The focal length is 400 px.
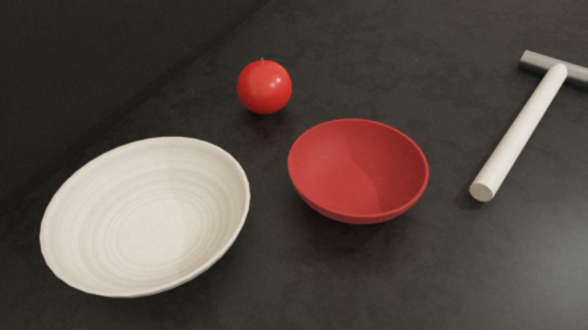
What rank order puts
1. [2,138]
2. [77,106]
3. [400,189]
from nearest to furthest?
[400,189] → [2,138] → [77,106]

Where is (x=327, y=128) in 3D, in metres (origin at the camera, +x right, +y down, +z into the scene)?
(0.040, -0.044, 0.477)

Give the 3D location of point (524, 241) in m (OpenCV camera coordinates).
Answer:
(0.233, 0.078, 0.407)

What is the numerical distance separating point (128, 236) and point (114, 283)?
0.061m

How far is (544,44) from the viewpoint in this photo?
2.271ft

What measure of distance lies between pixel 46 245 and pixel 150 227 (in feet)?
0.311

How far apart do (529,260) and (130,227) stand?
40.3 centimetres

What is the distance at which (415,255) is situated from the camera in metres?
0.397

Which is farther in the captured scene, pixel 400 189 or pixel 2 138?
pixel 2 138

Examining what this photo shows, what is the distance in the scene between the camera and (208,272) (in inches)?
15.18

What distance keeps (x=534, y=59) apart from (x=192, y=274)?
0.591 meters

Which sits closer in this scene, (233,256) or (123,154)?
(233,256)

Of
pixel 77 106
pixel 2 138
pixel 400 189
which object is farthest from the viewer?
pixel 77 106

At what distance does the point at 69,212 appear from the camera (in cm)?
40.1

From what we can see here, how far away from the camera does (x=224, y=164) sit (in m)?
0.438

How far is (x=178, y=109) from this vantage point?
57.1cm

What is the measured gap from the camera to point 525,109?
524 mm

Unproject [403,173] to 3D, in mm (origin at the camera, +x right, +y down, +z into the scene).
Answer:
(124, 9, 453)

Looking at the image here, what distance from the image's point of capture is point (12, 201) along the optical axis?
0.608 m

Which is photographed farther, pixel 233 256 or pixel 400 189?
pixel 400 189

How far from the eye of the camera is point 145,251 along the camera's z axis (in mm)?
398

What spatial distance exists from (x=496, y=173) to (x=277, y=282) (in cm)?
26.6

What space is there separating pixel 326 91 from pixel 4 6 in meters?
0.439
